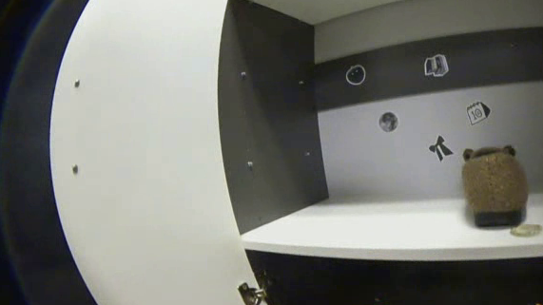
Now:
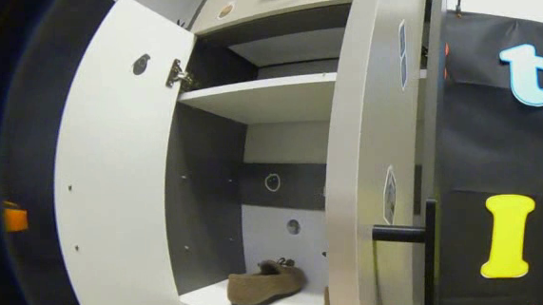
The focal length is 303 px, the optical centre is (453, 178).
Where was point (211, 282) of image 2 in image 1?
[283, 212]
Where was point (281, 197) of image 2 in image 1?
[369, 90]
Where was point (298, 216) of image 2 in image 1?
[393, 106]
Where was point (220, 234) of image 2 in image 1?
[292, 146]
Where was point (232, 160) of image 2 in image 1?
[301, 61]
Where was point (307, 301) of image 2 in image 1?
[425, 205]
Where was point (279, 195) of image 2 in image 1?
[365, 88]
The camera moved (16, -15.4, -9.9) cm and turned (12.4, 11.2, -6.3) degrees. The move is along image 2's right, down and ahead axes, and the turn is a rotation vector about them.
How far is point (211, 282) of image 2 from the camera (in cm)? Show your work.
Match in image 1: (283, 212)
Lens distortion: too large to triangulate
Depth ≈ 49.1 cm
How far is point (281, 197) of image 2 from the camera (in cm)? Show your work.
Match in image 1: (369, 90)
Lens distortion: too large to triangulate
Depth ≈ 65.5 cm
